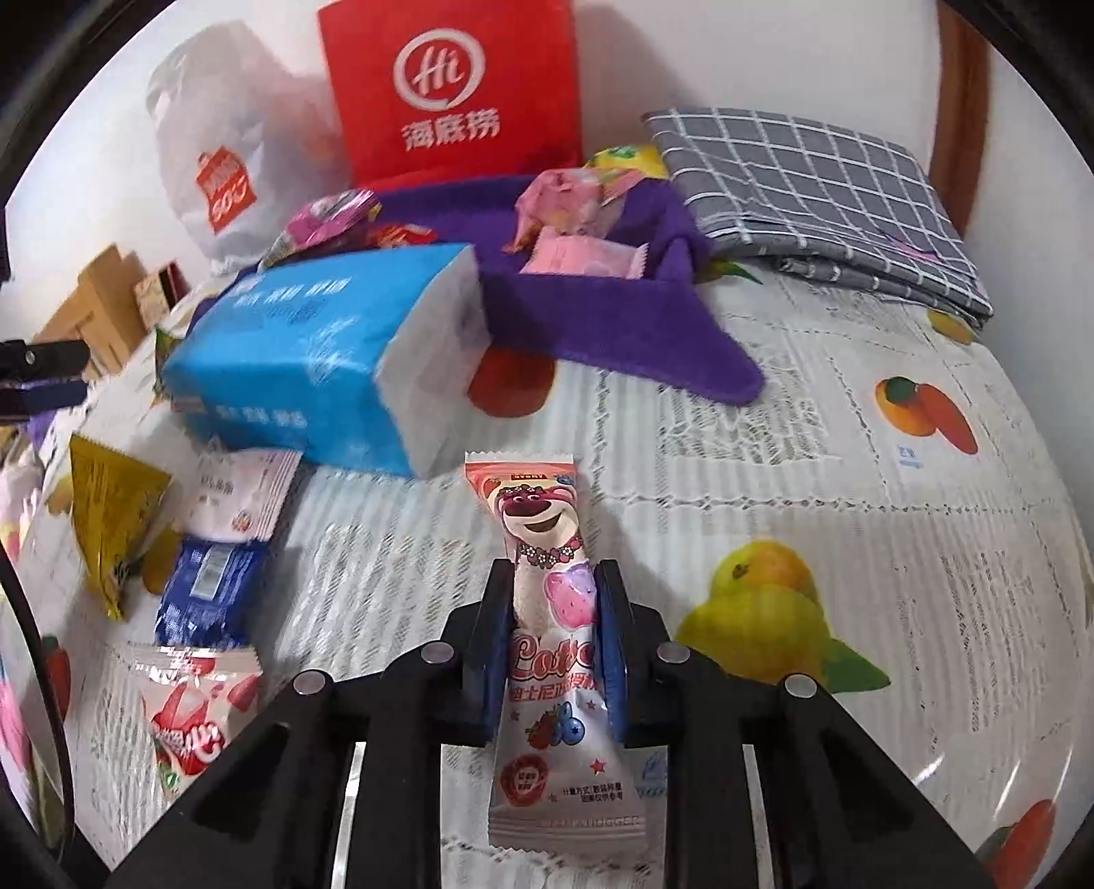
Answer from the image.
the pink bear-printed candy packet at x=564, y=785 z distance from camera ... 7.3cm.
true width of the long pink bear-print snack at x=571, y=591 ... 1.2cm.
closer to viewer the blue tissue pack at x=347, y=359 vs the grey checked cloth ... The blue tissue pack.
the long pink bear-print snack at x=571, y=591–the blue tissue pack at x=347, y=359 distance ... 9.5cm.
